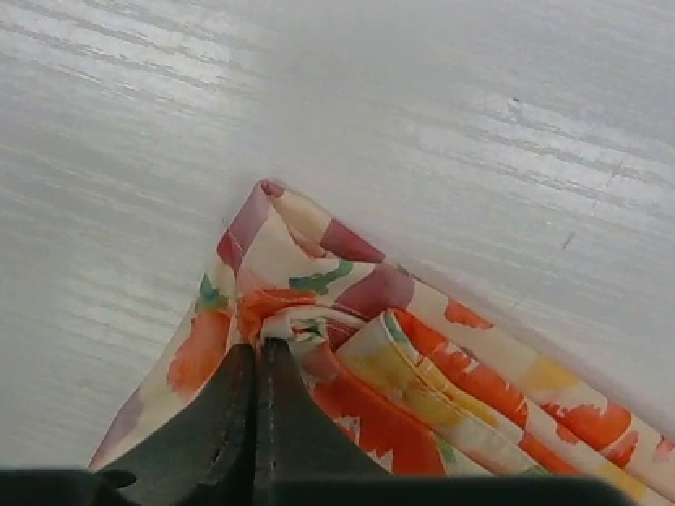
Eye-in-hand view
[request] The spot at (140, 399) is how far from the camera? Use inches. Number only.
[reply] 5.9
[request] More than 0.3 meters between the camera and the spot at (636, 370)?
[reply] No.
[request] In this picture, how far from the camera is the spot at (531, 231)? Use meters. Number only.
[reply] 0.148
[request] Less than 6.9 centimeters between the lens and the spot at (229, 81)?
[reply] No.
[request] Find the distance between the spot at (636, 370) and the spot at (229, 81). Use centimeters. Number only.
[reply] 11.6
